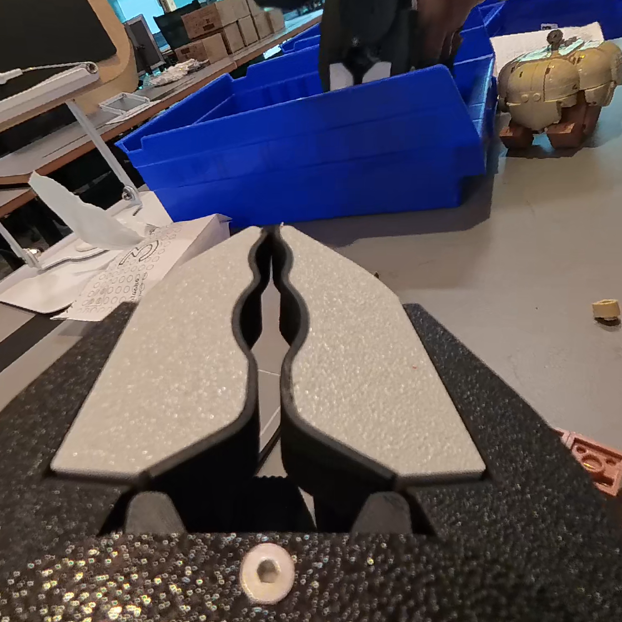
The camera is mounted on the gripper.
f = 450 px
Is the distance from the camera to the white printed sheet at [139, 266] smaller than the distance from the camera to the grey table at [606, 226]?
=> no
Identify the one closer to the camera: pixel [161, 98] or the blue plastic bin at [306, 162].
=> blue plastic bin at [306, 162]
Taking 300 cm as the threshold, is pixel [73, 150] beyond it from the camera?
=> no
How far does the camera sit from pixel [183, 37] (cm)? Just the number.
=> 254.7
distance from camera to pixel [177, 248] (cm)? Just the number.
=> 33.4
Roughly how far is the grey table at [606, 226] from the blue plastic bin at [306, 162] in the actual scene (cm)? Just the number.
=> 19.2
